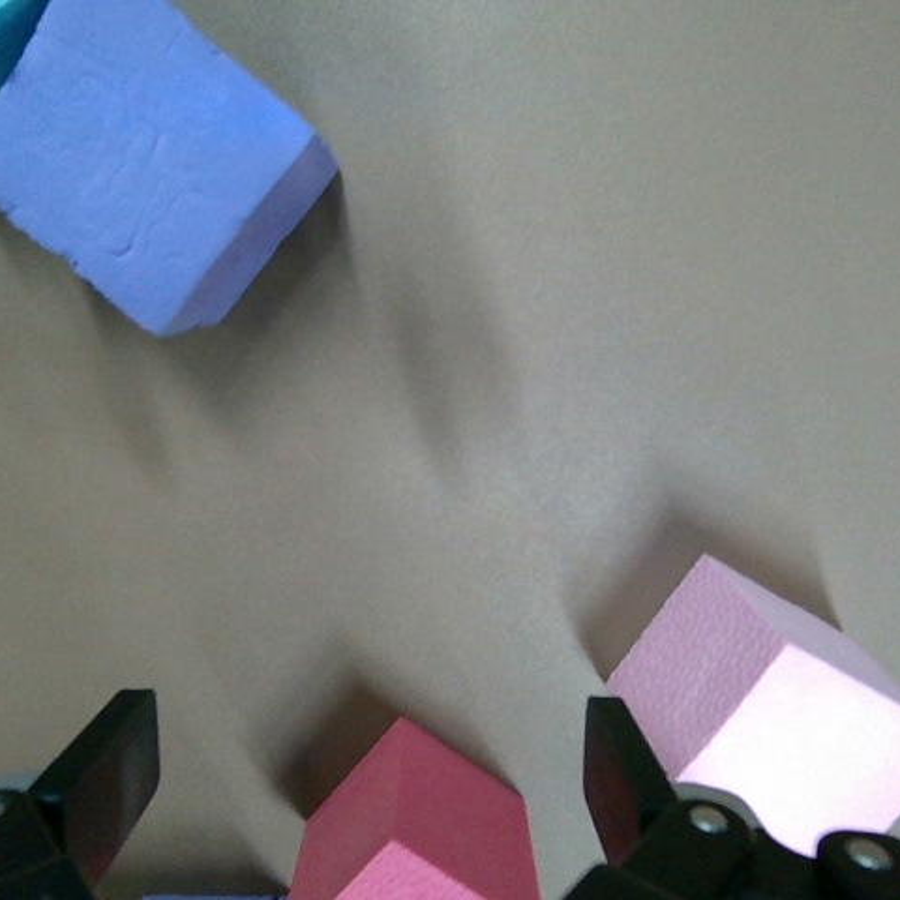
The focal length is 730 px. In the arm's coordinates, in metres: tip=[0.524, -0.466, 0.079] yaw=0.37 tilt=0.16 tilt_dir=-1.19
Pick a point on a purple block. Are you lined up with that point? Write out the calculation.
Purple block: pixel (132, 149)
Going straight down, the gripper lands at: (387, 578)
Gap right in the image ≈ -0.050 m
Gap up in the image ≈ 0.129 m
Image right, in the arm's axes = (cos(yaw), sin(yaw)) = (cos(0.37), sin(0.37)) = (0.932, 0.362)
Image up, in the arm's axes = (-sin(yaw), cos(yaw)) = (-0.362, 0.932)
Move = gap right · image right + gap up · image up = -0.050 · (0.932, 0.362) + 0.129 · (-0.362, 0.932) = (-0.093, 0.102) m
New position = tip + move = (0.524, -0.466) + (-0.093, 0.102) = (0.431, -0.364) m
Length of the move = √((-0.093)² + 0.102²) = 0.138 m
Lined up (within 0.02 m)? 0.138 ≥ 0.02, so no
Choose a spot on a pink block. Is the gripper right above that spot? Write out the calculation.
Pink block: pixel (756, 702)
Going straight down, the gripper lands at: (387, 578)
Gap right in the image ≈ 0.100 m
Gap up in the image ≈ -0.011 m
Image right, in the arm's axes = (cos(yaw), sin(yaw)) = (cos(0.37), sin(0.37)) = (0.932, 0.362)
Image up, in the arm's axes = (-sin(yaw), cos(yaw)) = (-0.362, 0.932)
Move = gap right · image right + gap up · image up = 0.100 · (0.932, 0.362) + (-0.011) · (-0.362, 0.932) = (0.097, 0.026) m
New position = tip + move = (0.524, -0.466) + (0.097, 0.026) = (0.621, -0.440) m
Length of the move = √(0.097² + 0.026²) = 0.100 m
Lined up (within 0.02 m)? 0.100 ≥ 0.02, so no
